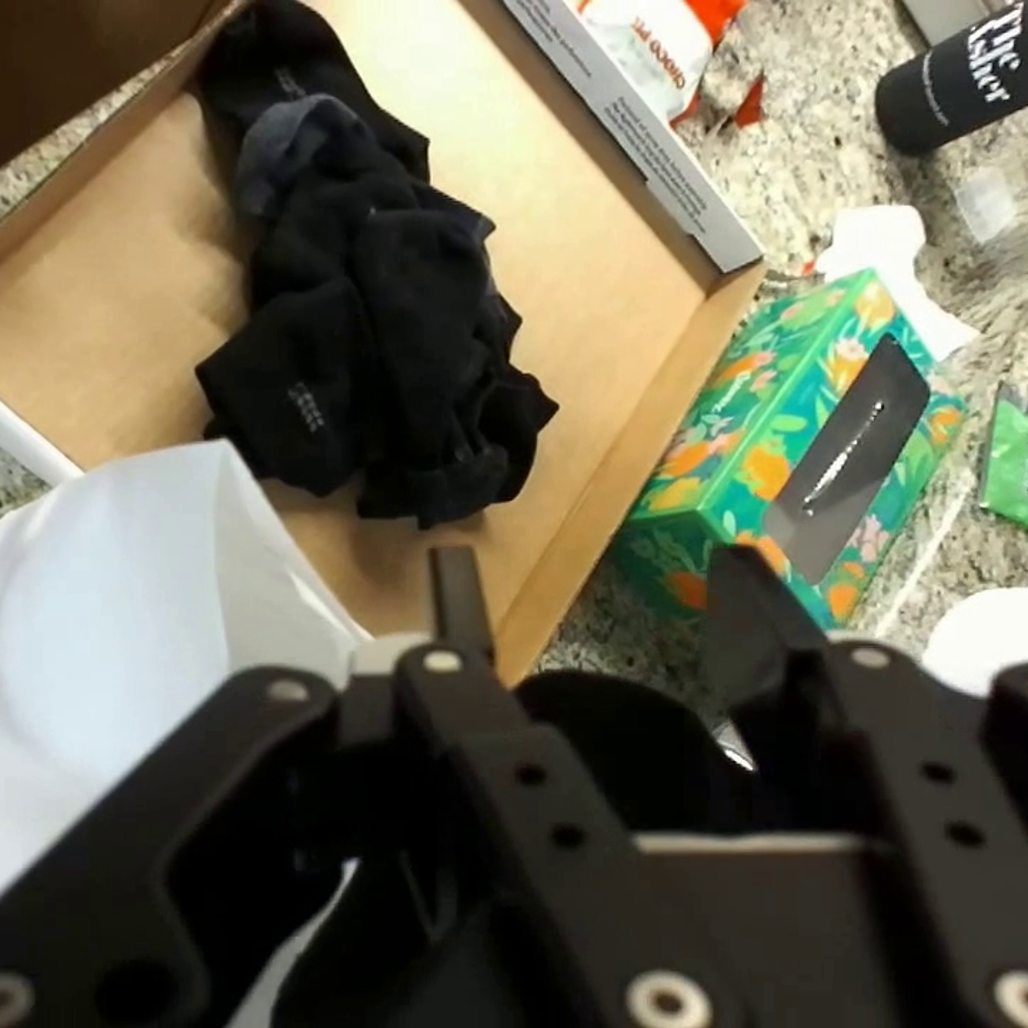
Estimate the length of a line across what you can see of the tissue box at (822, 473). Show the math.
Real size ≈ 14.0 cm
Opposite edges: (696, 399), (904, 521)
Size in the image = sqrt((904 - 696)^2 + (521 - 399)^2) = 241 px
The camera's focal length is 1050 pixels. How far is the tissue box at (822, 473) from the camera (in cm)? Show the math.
Distance from the camera = focal length * real size / size in the image = 1050 * 14.0 / 241 = 61.0 cm
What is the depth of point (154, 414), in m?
0.498
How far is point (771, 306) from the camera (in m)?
0.699
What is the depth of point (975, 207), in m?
0.855
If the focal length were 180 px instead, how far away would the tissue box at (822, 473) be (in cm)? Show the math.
Distance from the camera = focal length * real size / size in the image = 180 * 14.0 / 241 = 10.5 cm
